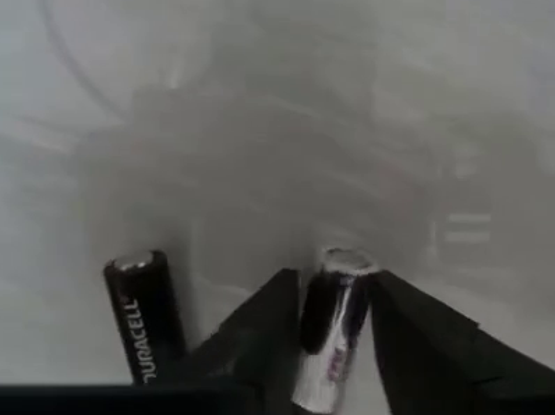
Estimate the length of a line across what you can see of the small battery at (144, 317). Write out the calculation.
True span: about 1.3 cm
Edges: (117, 324), (177, 309)
Span in pixels = sqrt((177 - 117)^2 + (324 - 309)^2) = 62 px
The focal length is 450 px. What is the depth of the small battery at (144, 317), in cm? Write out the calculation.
Distance = focal length * true span / span in pixels = 450 * 1.3 / 62 = 9.4 cm
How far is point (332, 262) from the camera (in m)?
0.10
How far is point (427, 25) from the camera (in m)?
0.09
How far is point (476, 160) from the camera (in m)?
0.10
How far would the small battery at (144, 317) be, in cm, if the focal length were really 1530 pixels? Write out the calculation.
Distance = focal length * true span / span in pixels = 1530 * 1.3 / 62 = 32.1 cm
